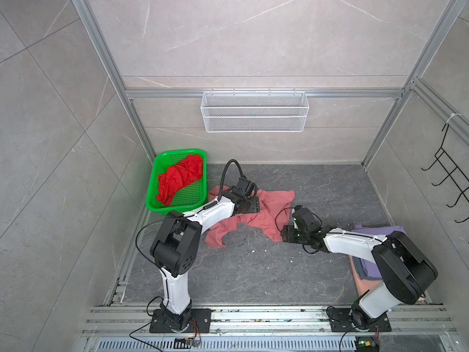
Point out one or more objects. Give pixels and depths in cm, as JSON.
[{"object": "white wire mesh basket", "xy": [220, 114], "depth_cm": 89.8}, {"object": "red t-shirt in basket", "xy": [191, 168], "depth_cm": 114.7}, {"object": "aluminium rail frame", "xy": [261, 323], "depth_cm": 75.4}]
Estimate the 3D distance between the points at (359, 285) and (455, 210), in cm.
40.9
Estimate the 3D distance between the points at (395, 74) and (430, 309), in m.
0.905
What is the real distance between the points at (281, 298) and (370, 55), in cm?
97.6
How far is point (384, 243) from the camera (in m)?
0.505
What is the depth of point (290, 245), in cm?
93.0
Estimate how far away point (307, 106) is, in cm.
86.9
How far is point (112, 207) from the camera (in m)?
0.857
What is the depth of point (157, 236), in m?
0.520
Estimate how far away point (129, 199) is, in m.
1.015
